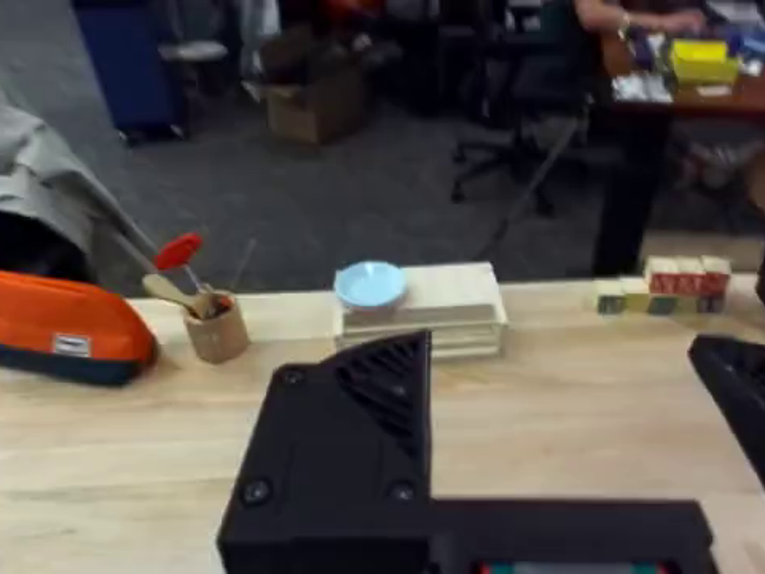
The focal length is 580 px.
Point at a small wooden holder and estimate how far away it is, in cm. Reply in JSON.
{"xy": [220, 342], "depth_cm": 63.0}
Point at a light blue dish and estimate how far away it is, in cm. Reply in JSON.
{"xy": [368, 286], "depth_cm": 64.4}
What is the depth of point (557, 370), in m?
0.63
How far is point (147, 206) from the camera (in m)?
2.70
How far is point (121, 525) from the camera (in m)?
0.50
